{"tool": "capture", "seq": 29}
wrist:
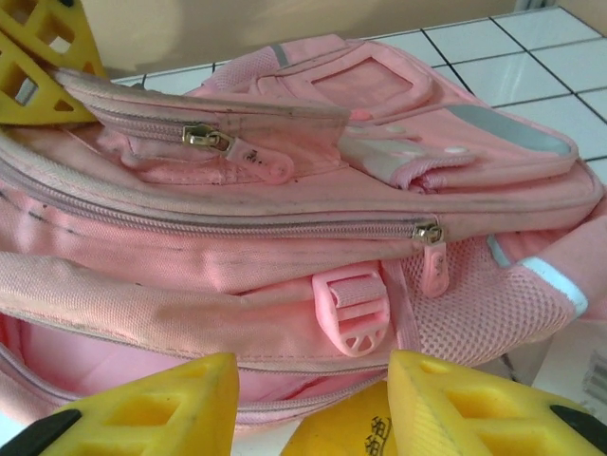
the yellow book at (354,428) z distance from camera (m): 0.206
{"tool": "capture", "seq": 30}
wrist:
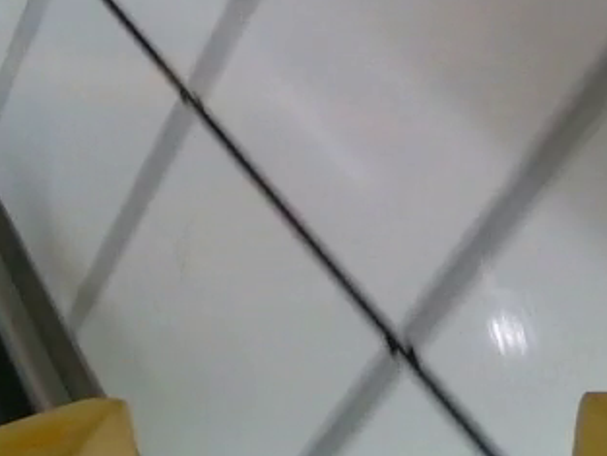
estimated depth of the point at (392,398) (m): 0.182
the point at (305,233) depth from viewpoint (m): 0.199
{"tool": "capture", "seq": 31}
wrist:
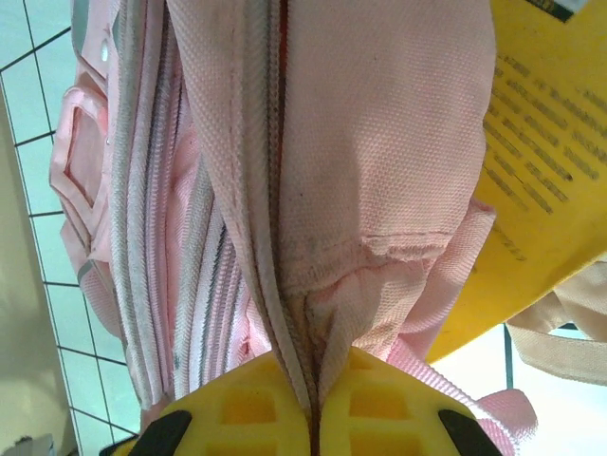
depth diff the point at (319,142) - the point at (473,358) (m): -0.173
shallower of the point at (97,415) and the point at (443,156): point at (443,156)
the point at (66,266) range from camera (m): 0.506
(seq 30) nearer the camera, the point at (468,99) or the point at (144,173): point at (468,99)
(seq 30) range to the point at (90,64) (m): 0.265
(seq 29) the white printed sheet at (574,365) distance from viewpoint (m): 0.226
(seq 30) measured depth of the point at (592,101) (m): 0.146
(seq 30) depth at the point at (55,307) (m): 0.281
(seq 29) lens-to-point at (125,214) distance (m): 0.135
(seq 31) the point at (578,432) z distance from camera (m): 0.223
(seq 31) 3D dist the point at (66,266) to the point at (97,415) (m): 0.223
